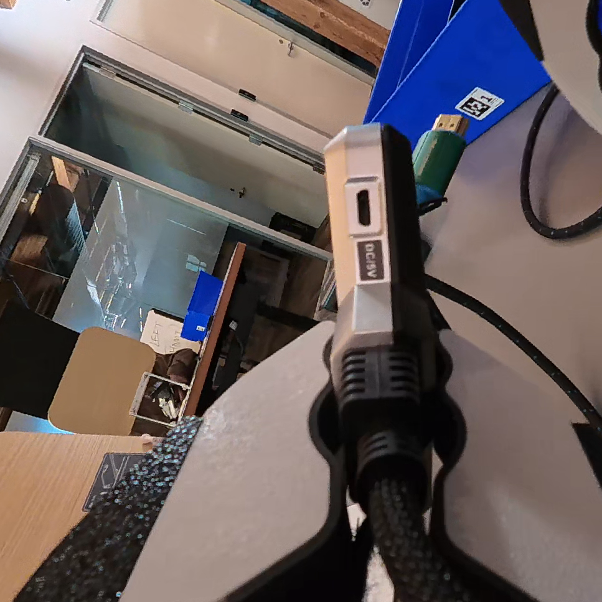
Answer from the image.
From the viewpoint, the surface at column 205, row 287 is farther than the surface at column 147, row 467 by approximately 85.2 inches.
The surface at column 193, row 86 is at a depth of 193.5 inches.
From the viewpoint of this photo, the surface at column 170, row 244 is 174.6 inches away.
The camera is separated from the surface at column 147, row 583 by 2.6 inches.
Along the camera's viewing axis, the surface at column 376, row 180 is 4.1 inches out.
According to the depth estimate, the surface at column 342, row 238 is 4.1 inches from the camera.
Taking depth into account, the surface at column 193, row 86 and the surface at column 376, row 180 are 204.7 inches apart.
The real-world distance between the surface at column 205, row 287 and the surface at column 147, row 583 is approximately 87.1 inches.
